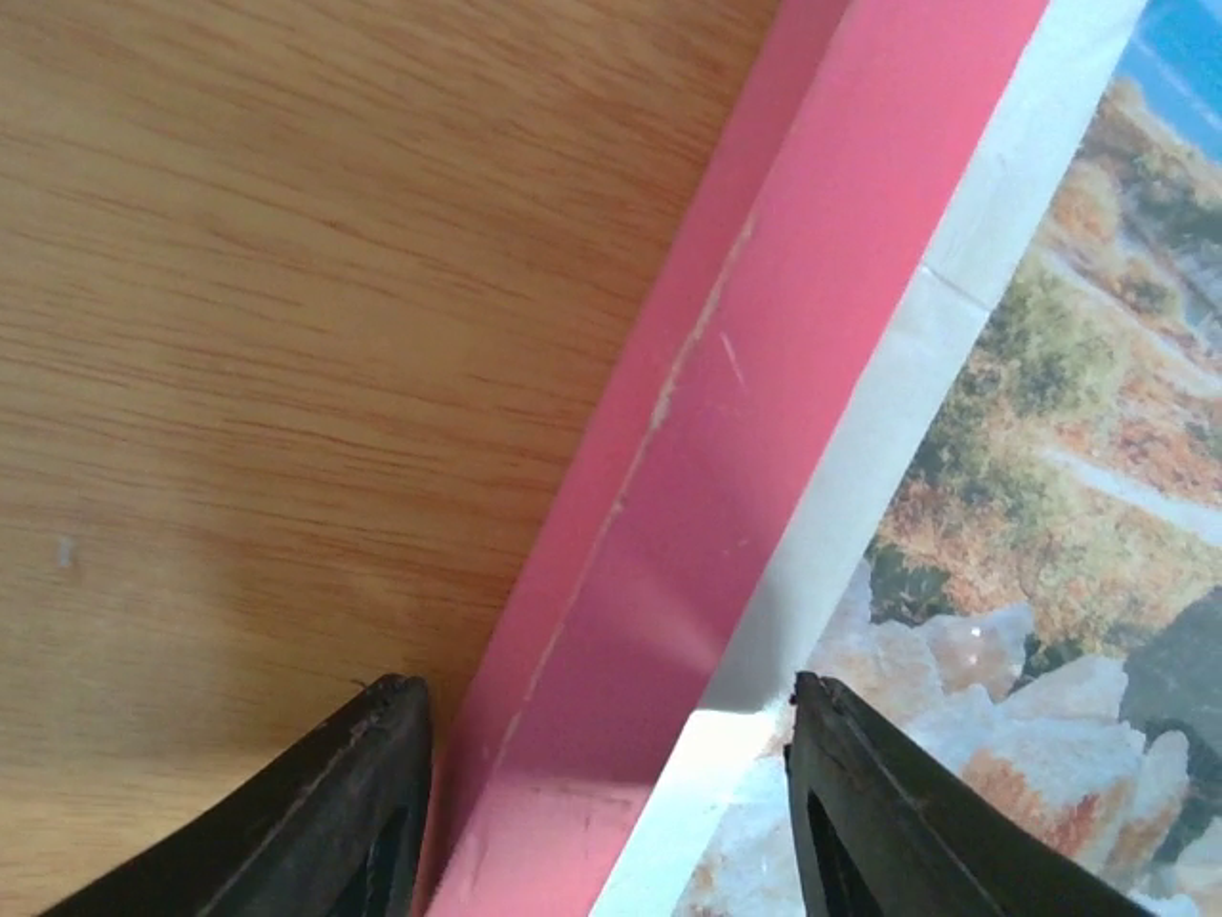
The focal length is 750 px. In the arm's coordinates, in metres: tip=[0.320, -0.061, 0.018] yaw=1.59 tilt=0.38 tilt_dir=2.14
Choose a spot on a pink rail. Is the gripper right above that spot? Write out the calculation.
Pink rail: at (764, 383)
Where the gripper would land: (609, 717)
Offset right in the picture: about 0.015 m
Offset up in the picture: about 0.044 m
Picture right, in the arm's axes = (cos(yaw), sin(yaw)) = (cos(1.59), sin(1.59)) = (-0.019, 1.000)
Picture up, in the arm's axes = (-sin(yaw), cos(yaw)) = (-1.000, -0.019)
Move = offset right * picture right + offset up * picture up = 0.015 * (-0.019, 1.000) + 0.044 * (-1.000, -0.019) = (-0.044, 0.014) m
Target = tip + move = (0.320, -0.061) + (-0.044, 0.014) = (0.276, -0.047) m
Length of the move = sqrt((-0.044)^2 + 0.014^2) = 0.046 m
Lined up (within 0.02 m)? 0.046 >= 0.02, so no
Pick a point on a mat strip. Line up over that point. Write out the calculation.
Mat strip: at (900, 402)
Where the gripper would land: (609, 717)
Offset right in the picture: about 0.041 m
Offset up in the picture: about 0.039 m
Picture right, in the arm's axes = (cos(yaw), sin(yaw)) = (cos(1.59), sin(1.59)) = (-0.019, 1.000)
Picture up, in the arm's axes = (-sin(yaw), cos(yaw)) = (-1.000, -0.019)
Move = offset right * picture right + offset up * picture up = 0.041 * (-0.019, 1.000) + 0.039 * (-1.000, -0.019) = (-0.040, 0.040) m
Target = tip + move = (0.320, -0.061) + (-0.040, 0.040) = (0.280, -0.021) m
Length of the move = sqrt((-0.040)^2 + 0.040^2) = 0.057 m
Lined up already (within 0.02 m)? 0.057 >= 0.02, so no
